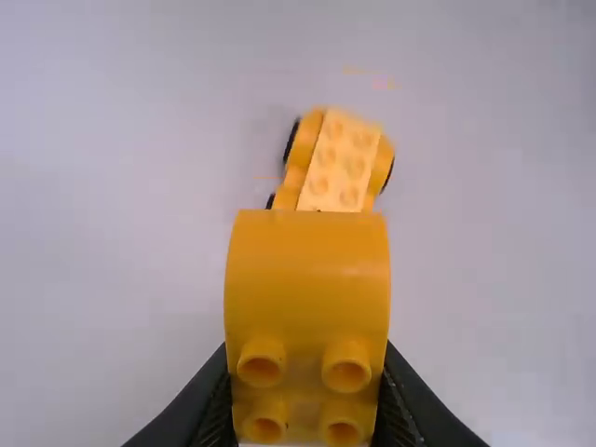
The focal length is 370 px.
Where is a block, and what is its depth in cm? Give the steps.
Position in the image: (307, 295)
Opposite edges: (225, 325), (387, 330)
Span in the image = sqrt((387 - 225)^2 + (330 - 325)^2) = 162 px
True span: about 3.3 cm
Depth = focal length * true span / span in the image = 370 * 3.3 / 162 = 7.5 cm
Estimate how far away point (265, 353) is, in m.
0.071
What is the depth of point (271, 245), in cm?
7.5
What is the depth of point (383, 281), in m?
0.074
